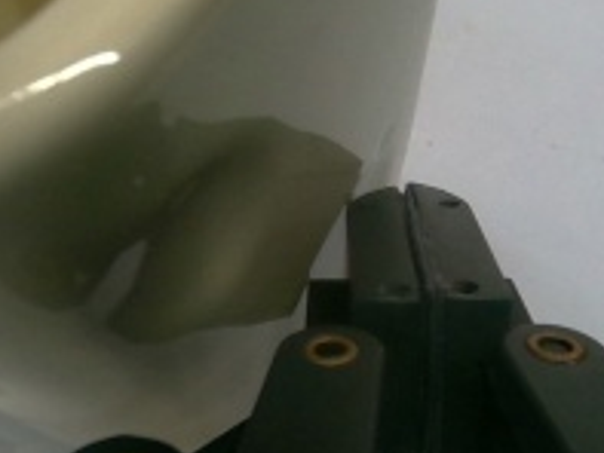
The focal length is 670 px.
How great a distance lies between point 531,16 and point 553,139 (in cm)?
3.9

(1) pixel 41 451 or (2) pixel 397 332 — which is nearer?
(2) pixel 397 332

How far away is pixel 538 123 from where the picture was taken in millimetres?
159

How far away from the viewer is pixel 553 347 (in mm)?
71

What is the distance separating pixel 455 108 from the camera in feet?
0.531

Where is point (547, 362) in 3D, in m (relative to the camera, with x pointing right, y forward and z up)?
(0.025, 0.067, -0.014)

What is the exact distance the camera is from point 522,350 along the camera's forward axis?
69 mm

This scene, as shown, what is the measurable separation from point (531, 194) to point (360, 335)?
0.307 ft

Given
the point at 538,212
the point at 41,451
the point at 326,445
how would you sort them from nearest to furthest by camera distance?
the point at 326,445 < the point at 41,451 < the point at 538,212

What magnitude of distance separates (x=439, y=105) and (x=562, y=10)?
4.8cm

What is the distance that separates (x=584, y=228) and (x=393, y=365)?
0.089 meters

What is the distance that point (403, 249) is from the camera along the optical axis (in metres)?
0.089

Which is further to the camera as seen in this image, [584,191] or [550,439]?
[584,191]

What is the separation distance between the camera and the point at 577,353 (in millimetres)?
69

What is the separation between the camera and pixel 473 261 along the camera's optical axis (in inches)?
3.34

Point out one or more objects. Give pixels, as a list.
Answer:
- cream square ceramic cup (157,38)

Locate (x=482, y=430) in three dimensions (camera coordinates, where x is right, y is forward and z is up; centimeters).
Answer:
(2.1, 7.6, -2.4)

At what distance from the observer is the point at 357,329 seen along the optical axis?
7.8cm
